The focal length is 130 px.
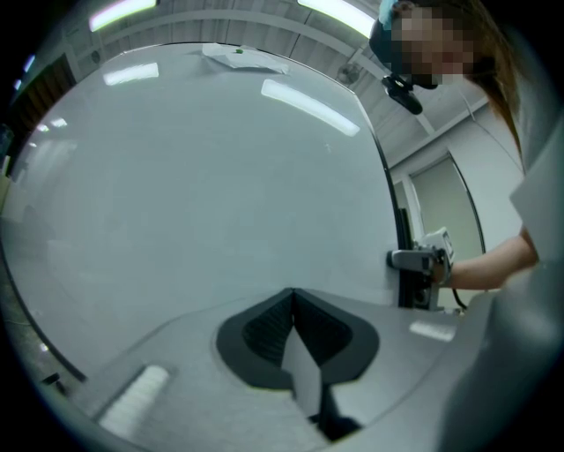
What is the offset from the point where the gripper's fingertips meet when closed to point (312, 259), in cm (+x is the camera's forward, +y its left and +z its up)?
(1.2, -1.7, 2.0)

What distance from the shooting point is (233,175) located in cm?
11.2

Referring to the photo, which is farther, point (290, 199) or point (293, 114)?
point (293, 114)

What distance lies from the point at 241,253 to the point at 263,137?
0.122 metres

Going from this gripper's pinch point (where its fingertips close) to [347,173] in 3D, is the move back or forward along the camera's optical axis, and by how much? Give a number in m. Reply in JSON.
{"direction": "forward", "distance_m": 0.053}

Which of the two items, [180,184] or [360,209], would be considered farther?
[360,209]

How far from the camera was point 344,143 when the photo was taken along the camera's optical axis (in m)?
0.182

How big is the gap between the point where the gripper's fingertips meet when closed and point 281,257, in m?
0.028

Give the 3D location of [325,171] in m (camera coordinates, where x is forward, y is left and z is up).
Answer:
(0.148, -0.047, 0.062)

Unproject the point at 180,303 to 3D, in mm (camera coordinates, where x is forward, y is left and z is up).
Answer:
(78, 83, -62)

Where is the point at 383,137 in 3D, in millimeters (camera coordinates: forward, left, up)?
(1403, -1354, 1208)

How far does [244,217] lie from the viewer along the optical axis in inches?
4.30

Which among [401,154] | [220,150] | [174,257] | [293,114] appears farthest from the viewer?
[401,154]

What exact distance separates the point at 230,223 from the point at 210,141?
87mm

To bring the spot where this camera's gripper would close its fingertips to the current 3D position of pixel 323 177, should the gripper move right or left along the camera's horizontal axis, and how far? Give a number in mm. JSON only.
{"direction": "right", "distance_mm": 35}

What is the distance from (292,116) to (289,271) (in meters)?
0.187

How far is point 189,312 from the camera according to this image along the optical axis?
80mm

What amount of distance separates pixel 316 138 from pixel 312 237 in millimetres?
132

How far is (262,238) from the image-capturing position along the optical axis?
0.111 metres

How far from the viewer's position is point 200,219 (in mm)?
98

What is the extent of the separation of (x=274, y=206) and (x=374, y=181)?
7.11 inches

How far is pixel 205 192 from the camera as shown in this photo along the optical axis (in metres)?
0.102

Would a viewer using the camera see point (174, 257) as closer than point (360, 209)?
Yes

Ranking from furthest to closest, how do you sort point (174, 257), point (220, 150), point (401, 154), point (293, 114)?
1. point (401, 154)
2. point (293, 114)
3. point (220, 150)
4. point (174, 257)

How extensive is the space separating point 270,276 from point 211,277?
1.93 inches

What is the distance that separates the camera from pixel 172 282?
80mm

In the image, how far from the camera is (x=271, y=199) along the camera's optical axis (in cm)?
11.9
